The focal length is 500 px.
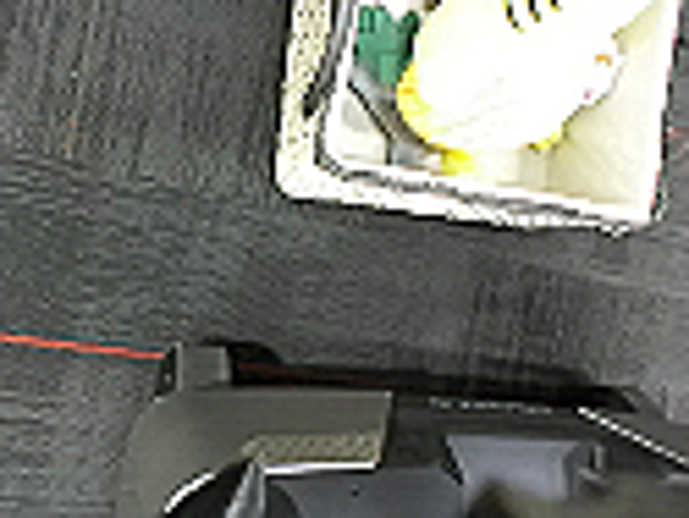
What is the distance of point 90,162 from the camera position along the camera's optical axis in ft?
1.67

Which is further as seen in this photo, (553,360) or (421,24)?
(553,360)

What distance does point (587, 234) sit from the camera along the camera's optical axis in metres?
0.75

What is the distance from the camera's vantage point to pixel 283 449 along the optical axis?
1.126 feet

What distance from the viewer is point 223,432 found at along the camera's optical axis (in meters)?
0.35

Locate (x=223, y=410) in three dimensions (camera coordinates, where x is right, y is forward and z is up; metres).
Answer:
(-0.095, 0.380, -0.119)

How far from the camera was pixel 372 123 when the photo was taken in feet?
1.94

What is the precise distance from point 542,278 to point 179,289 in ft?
1.66

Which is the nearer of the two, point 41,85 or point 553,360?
point 41,85

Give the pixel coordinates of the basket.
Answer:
(476, 195)

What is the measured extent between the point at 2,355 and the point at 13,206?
0.507 feet

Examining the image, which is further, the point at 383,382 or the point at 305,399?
the point at 383,382

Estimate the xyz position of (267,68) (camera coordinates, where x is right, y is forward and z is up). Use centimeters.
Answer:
(-8.8, 56.5, 21.6)

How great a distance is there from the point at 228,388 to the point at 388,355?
27.7 cm

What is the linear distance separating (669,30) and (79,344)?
2.345ft

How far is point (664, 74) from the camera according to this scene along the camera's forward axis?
21.32 inches

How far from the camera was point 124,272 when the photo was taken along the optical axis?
529mm

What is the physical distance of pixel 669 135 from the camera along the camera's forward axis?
31.16 inches
